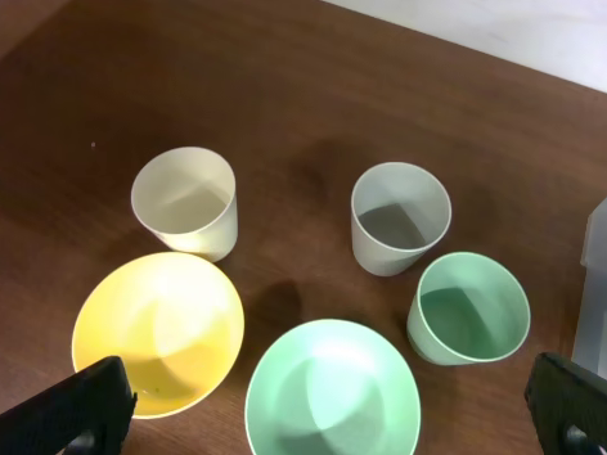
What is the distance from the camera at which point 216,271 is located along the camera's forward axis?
13.05 inches

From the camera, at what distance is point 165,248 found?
1.292 ft

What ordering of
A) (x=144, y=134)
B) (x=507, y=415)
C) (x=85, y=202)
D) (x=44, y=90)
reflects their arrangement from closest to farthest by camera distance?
(x=507, y=415) → (x=85, y=202) → (x=144, y=134) → (x=44, y=90)

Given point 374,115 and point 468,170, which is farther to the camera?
point 374,115

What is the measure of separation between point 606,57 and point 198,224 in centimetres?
48.6

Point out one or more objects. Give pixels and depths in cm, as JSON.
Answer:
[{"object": "cream cup", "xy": [185, 201], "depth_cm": 37.1}, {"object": "mint bowl", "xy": [332, 391], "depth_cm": 33.0}, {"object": "yellow bowl", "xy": [158, 333], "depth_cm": 35.4}]

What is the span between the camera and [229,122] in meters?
0.464

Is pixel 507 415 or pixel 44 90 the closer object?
pixel 507 415

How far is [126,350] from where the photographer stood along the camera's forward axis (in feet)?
1.126

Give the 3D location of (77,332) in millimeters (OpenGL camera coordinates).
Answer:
(-163, -76, -312)

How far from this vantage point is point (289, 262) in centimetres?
38.5

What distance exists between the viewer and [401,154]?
0.441 m

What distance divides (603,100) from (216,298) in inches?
19.63

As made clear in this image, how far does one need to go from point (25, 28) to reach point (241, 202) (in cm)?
37.2

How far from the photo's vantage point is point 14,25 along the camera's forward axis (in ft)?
1.745

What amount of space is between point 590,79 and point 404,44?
23.0 centimetres

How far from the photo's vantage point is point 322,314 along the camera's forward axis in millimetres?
362

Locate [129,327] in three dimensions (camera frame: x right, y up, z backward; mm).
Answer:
(-142, -82, -350)
